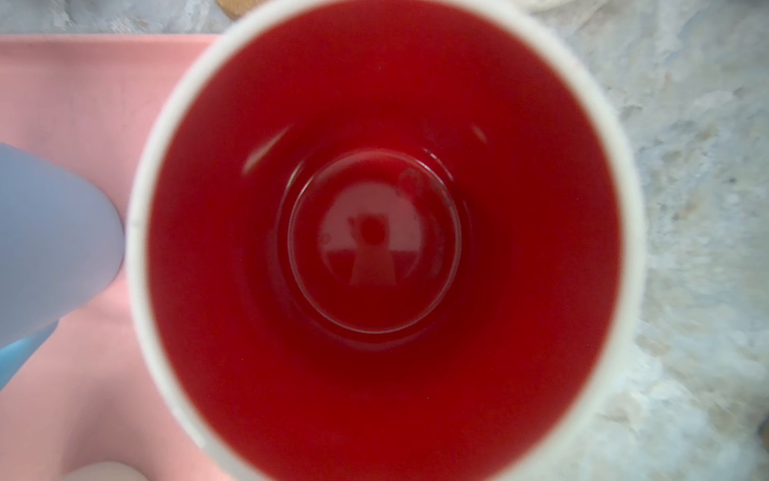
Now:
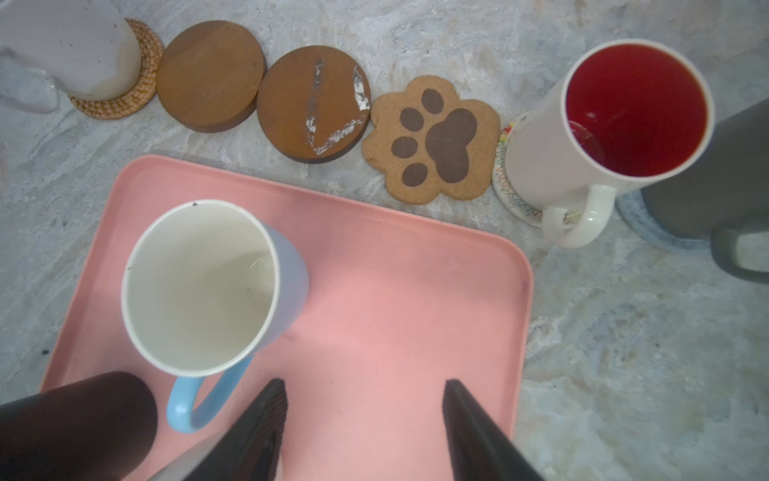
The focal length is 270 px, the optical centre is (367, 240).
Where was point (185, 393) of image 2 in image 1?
out of view
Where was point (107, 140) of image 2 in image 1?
out of view
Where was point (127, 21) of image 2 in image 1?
out of view
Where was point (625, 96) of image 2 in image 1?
out of view
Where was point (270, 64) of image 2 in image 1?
out of view
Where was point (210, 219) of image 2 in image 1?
out of view
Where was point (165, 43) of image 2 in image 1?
out of view
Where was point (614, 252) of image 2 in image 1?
[657, 30]
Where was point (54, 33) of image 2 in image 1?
out of view
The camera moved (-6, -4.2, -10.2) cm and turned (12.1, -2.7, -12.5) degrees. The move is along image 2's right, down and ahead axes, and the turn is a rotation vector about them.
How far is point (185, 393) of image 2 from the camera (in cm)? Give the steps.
Same point in image 1: out of view, so can't triangulate
Depth by eye ≈ 14.2 cm
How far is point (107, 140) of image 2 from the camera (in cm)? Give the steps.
Same point in image 1: out of view, so can't triangulate
Depth by eye ≈ 27.6 cm
